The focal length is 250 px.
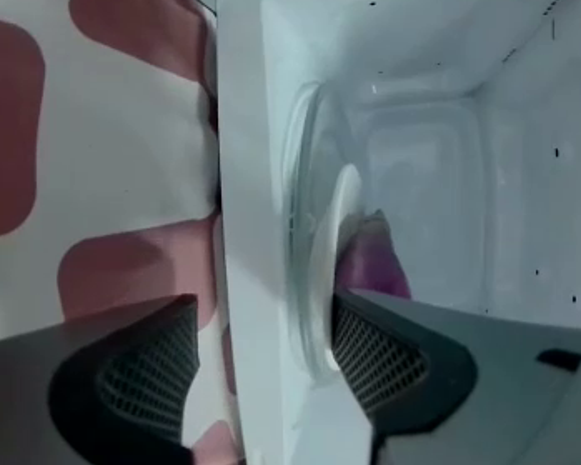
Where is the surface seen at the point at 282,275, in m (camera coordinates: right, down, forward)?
(-0.004, 0.020, 0.118)

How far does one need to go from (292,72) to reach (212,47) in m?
0.053

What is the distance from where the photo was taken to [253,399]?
0.137 metres

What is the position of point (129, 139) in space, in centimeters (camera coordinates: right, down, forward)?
(-6.5, -3.5, 8.3)

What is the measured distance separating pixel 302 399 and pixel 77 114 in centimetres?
19.1

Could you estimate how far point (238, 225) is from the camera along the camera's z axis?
11.6 centimetres

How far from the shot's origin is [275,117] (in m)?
0.107

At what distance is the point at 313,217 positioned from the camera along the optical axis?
0.139m

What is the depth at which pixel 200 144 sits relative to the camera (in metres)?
0.121

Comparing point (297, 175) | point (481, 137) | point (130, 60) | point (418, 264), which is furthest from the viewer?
point (418, 264)

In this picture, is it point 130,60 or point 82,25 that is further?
point 130,60

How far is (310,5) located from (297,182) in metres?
0.096

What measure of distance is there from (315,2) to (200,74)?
75mm

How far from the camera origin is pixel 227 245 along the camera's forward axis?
120 millimetres

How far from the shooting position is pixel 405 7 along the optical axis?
0.123 metres

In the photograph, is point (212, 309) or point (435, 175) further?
point (435, 175)

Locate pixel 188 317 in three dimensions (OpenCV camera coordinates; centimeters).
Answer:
(-3.7, 3.3, 9.2)

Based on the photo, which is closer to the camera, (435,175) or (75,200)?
(75,200)

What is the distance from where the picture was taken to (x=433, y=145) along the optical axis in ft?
0.980

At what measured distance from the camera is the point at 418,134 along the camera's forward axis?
0.301 m

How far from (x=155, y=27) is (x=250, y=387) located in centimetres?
19.3

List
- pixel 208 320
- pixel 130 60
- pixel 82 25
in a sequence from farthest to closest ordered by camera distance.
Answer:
pixel 208 320
pixel 130 60
pixel 82 25

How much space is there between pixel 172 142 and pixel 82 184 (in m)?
0.048
